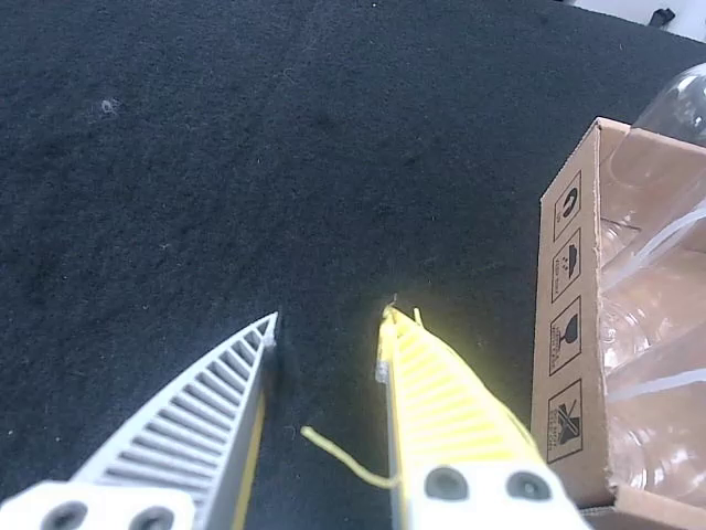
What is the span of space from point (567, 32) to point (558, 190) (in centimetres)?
16.7

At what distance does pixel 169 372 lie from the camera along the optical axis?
0.16m

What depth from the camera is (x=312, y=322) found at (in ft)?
0.59

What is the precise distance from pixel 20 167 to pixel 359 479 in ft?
0.62

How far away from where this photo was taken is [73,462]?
0.15m

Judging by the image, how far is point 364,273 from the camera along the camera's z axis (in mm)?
193

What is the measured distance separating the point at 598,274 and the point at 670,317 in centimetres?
6.3

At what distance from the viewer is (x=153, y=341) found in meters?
0.17

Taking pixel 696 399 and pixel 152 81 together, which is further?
pixel 152 81

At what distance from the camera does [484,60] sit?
0.29 m

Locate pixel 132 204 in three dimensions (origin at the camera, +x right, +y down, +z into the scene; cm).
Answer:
(-8.9, -2.5, 20.5)

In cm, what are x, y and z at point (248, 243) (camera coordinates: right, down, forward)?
(-4.1, -0.9, 19.8)

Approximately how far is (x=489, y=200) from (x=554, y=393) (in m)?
0.09

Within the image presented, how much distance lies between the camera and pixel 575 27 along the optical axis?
31.7 cm

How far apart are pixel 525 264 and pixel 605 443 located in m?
0.09

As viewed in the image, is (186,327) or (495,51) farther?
(495,51)

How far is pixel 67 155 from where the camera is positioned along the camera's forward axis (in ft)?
0.72

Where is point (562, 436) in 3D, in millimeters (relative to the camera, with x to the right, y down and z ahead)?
(61, 49, 145)

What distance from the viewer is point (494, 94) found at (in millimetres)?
268

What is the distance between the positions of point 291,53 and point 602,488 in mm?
252

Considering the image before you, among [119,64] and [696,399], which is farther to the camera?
[119,64]
